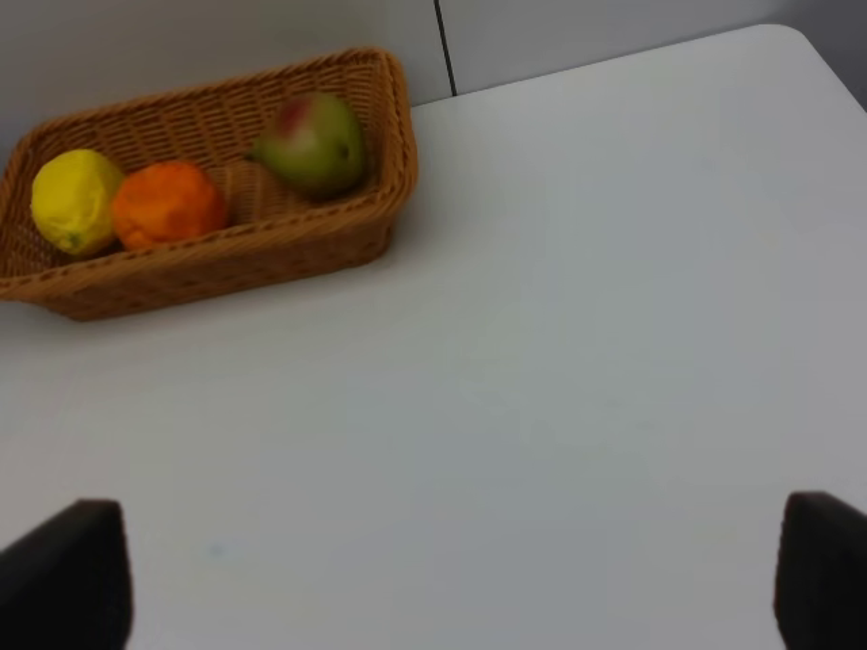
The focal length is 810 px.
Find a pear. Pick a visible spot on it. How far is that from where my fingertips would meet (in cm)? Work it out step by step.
Where the fingertips would meet: at (463, 540), depth ≈ 12.0 cm
Pear: at (312, 145), depth ≈ 54.7 cm
Forward = object depth − fingertip depth = 54.7 − 12.0 = 42.7 cm
Right of the fingertips ≈ -8.4 cm
Down from the fingertips ≈ -15.5 cm
Total distance = √(forward² + right² + down²) = √(42.7² + (-8.4)² + (-15.5)²) = 46.2 cm
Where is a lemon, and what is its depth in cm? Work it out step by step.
Position in the image: (76, 186)
Opposite edges: (67, 252), (83, 149)
Size in pixels = √((83 − 67)² + (252 − 149)²) = 104 px
Real size ≈ 7.4 cm
Distance = focal length × real size ÷ size in pixels = 810 × 7.4 ÷ 104 = 57.6 cm
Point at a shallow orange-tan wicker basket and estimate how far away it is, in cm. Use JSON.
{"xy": [285, 237], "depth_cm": 49.4}
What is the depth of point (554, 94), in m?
0.639
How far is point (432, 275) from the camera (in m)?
0.536
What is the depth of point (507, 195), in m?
0.572
